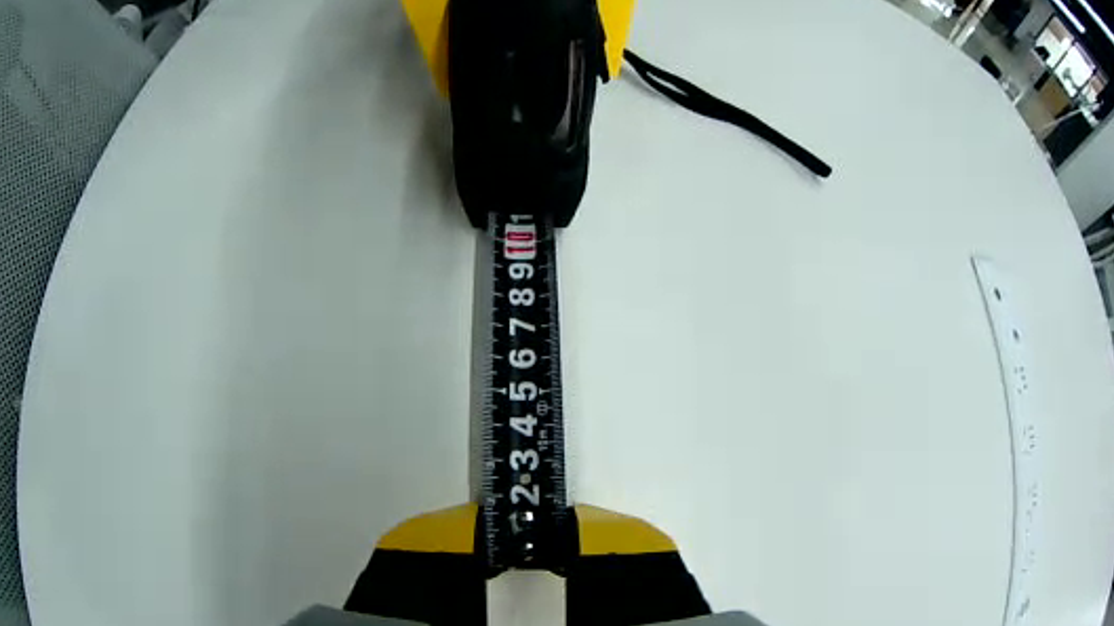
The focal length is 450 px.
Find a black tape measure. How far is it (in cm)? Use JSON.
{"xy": [527, 523], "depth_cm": 11.0}
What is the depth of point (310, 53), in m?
0.202
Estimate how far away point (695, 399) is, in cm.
14.1
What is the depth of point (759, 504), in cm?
12.7
